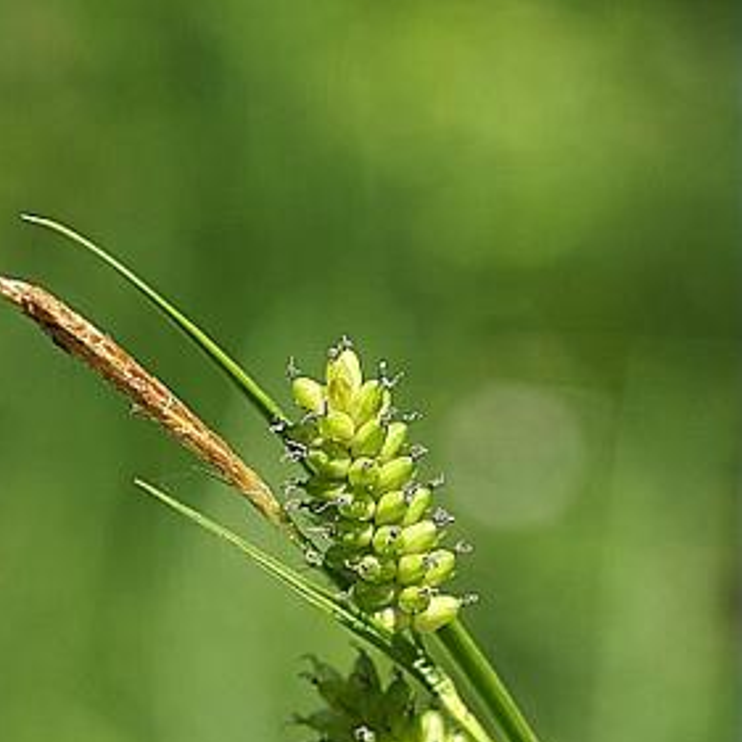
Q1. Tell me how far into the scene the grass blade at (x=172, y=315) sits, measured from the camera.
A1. 0.224m from the camera.

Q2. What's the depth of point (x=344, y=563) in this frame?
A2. It's 0.228m away.

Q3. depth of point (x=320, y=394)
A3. It's about 0.228m away.

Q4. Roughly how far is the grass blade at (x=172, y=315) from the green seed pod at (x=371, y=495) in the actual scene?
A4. It comes to 0.016m.

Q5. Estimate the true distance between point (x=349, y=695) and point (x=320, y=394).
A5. The distance is about 0.021m.

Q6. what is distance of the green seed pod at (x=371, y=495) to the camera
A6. Roughly 0.224m.

